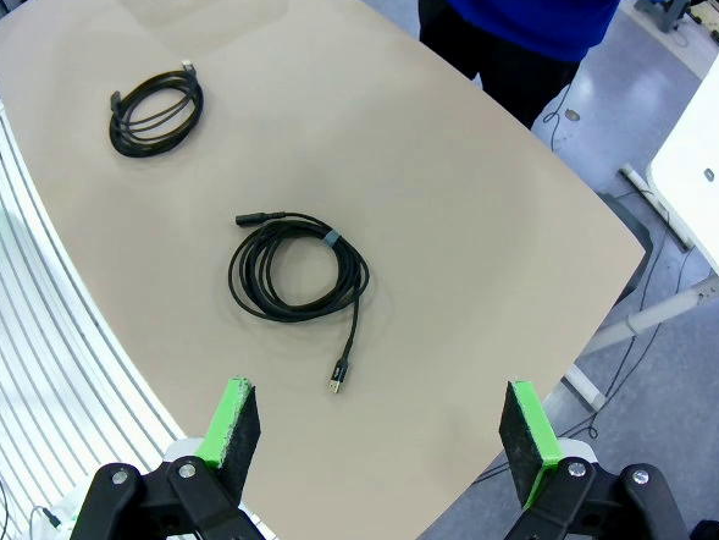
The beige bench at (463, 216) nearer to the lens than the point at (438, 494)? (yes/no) no
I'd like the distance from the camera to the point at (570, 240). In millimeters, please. approx. 540 millimeters
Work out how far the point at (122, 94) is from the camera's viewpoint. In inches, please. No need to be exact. approx. 22 inches
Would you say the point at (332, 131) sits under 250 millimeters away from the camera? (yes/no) no
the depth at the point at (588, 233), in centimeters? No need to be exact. approx. 55 centimeters
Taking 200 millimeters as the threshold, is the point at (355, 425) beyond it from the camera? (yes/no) yes
